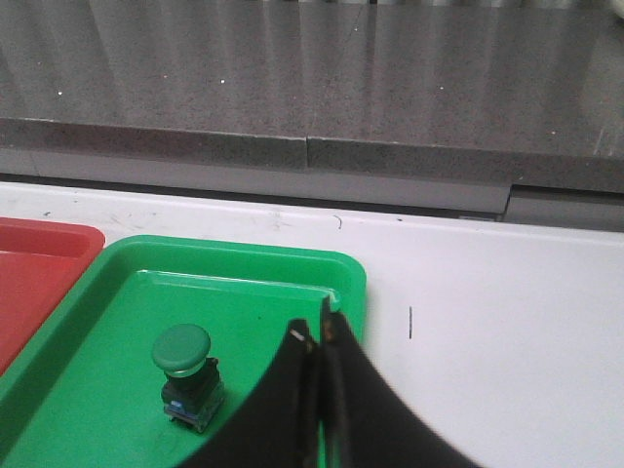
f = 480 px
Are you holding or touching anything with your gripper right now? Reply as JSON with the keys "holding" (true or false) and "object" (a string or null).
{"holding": false, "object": null}
i need the depth for the spot at pixel column 355, row 373
0.085 meters.
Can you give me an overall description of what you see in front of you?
A white surface holds a green tray with a small dark object inside it that has a round green top, and part of a red tray shows at the left edge. Behind the surface is a speckled grey-brown slab with a lighter strip below it. The dark, blurry tips of the gripper reach in from the bottom of the view.
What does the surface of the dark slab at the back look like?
It is a glossy grey-brown with fine speckles, like polished stone.
